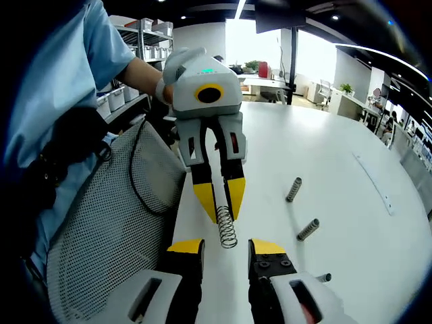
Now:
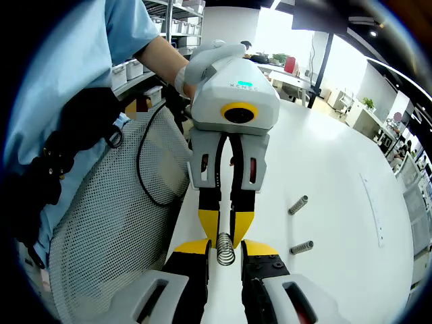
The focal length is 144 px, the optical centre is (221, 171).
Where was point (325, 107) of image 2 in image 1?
[305, 103]
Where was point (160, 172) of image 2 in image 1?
[153, 183]
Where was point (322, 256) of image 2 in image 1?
[333, 234]
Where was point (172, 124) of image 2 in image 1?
[158, 138]
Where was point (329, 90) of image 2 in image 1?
[306, 86]
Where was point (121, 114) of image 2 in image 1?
[108, 132]
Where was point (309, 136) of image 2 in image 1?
[292, 128]
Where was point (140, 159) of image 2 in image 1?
[133, 172]
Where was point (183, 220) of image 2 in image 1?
[182, 225]
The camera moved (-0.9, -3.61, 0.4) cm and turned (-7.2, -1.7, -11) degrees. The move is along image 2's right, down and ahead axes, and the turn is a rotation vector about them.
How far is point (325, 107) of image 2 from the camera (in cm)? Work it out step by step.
Match in image 1: (305, 103)
Lens distortion: too large to triangulate
Estimated depth ~ 282.1 cm
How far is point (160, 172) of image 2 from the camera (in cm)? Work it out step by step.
Match in image 1: (153, 183)
Lens distortion: too large to triangulate
Estimated depth ~ 25.6 cm
